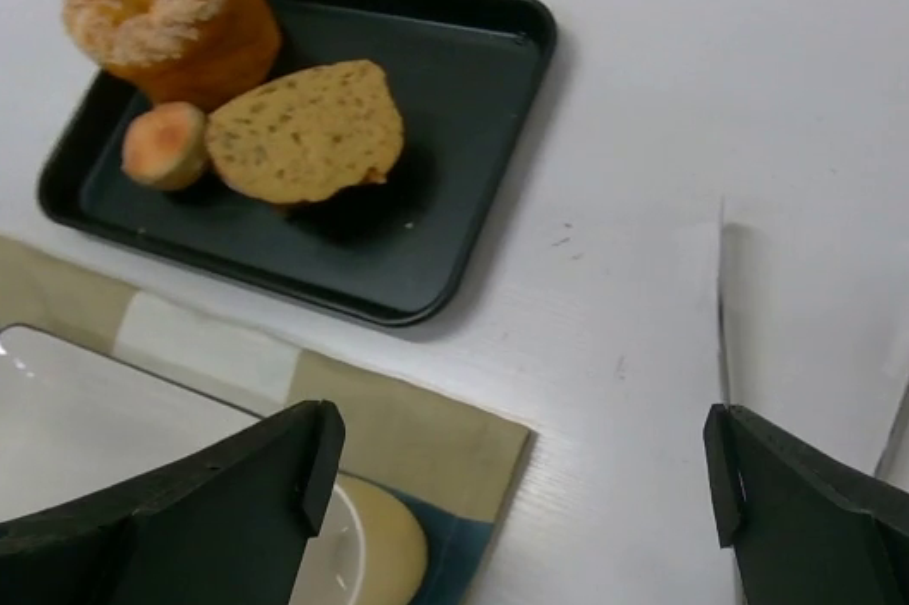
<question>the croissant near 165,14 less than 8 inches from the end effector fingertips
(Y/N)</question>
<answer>N</answer>
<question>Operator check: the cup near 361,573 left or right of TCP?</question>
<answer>left</answer>
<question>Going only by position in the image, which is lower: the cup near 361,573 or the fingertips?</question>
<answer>the cup near 361,573</answer>
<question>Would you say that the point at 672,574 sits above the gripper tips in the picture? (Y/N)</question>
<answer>N</answer>
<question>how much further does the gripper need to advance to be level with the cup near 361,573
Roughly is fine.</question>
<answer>0.02 meters</answer>
